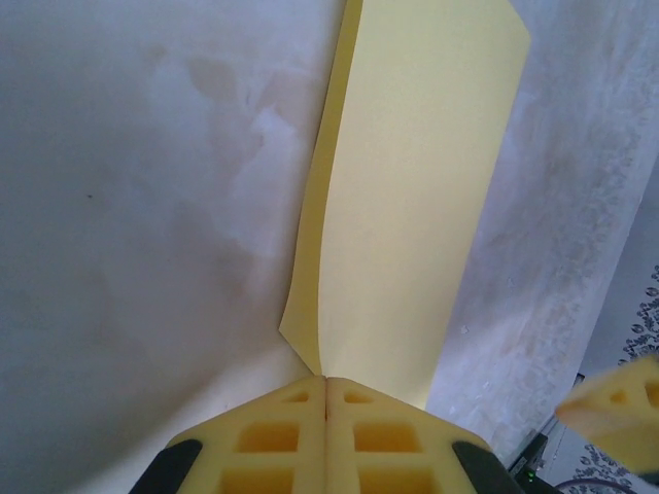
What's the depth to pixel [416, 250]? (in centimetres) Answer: 13.8
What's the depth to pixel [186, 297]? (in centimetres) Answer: 8.3
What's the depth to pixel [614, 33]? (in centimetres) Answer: 23.4
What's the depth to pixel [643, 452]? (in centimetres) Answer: 14.9
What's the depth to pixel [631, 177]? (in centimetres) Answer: 42.5
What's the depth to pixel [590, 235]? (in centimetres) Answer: 35.7
